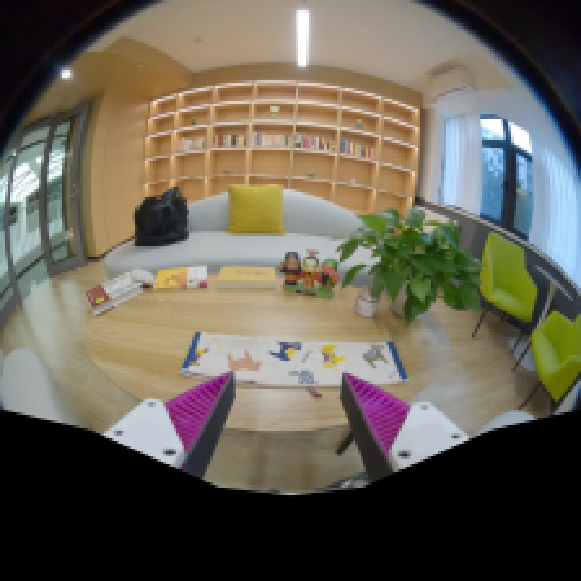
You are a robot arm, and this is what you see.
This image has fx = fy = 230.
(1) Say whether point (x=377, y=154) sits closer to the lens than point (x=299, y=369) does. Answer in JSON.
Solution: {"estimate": false}
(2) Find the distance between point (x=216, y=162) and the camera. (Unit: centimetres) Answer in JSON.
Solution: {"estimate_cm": 266}
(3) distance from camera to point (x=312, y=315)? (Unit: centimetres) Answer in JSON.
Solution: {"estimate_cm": 66}
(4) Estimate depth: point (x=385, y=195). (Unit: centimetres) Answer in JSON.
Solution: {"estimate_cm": 291}
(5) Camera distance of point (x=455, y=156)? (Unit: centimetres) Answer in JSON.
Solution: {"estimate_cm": 199}
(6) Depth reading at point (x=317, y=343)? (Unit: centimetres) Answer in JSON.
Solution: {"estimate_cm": 54}
